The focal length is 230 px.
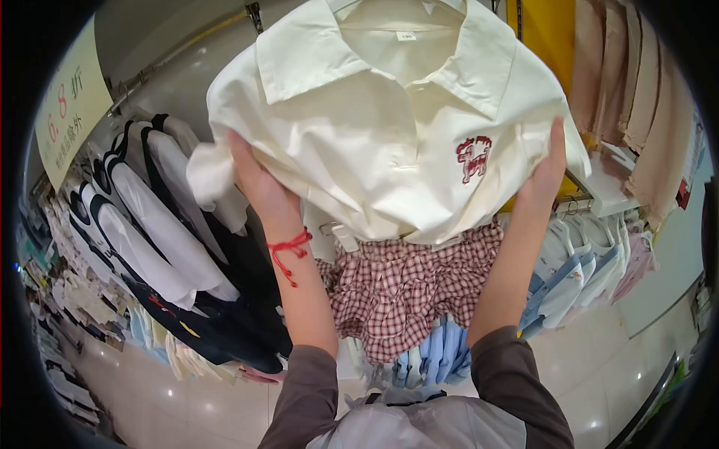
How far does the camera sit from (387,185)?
0.22 metres

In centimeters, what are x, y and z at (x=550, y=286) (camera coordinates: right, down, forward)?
(55.4, 15.8, 52.5)

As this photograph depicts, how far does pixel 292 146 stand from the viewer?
0.550 ft

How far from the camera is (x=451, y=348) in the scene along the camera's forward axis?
1.842 feet

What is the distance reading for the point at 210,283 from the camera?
0.29 meters

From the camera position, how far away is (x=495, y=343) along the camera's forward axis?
256 mm

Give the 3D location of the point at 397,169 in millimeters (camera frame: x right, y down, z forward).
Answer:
(28, -62, 213)

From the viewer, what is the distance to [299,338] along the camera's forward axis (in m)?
0.28

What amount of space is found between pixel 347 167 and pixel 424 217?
0.09 metres

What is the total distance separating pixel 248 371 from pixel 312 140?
1.07 metres

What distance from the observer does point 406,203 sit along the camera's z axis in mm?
224

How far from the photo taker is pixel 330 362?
11.19 inches

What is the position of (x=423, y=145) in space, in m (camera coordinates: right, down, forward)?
(0.052, -0.085, 0.203)

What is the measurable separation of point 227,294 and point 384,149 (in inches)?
17.10

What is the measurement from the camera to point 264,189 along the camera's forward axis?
0.19 m
